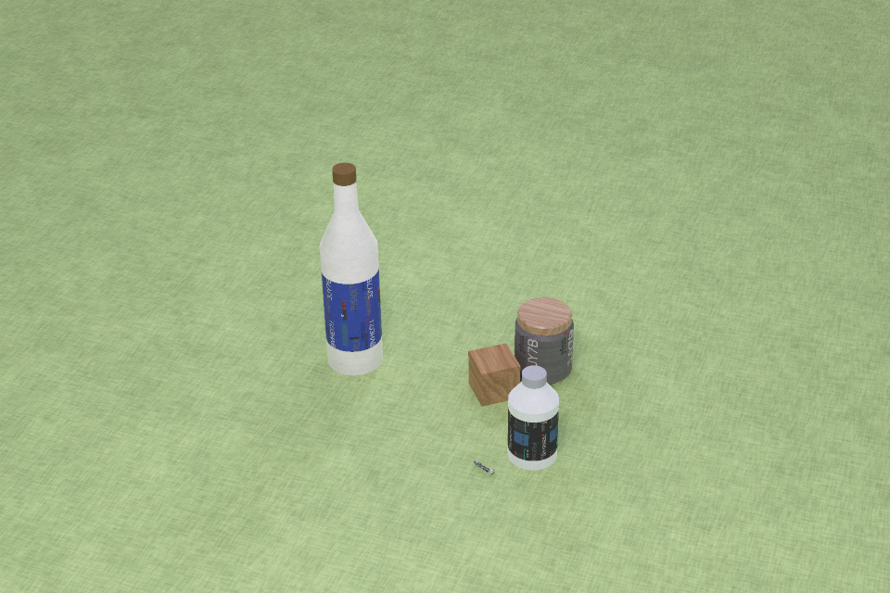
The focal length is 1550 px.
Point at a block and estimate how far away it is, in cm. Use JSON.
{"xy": [492, 373], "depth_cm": 201.2}
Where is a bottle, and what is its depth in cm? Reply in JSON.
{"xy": [533, 421], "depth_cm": 188.7}
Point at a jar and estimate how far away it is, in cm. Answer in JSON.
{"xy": [545, 337], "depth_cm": 202.5}
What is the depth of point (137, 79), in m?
2.837
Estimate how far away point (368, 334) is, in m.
2.065
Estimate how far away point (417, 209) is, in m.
2.446
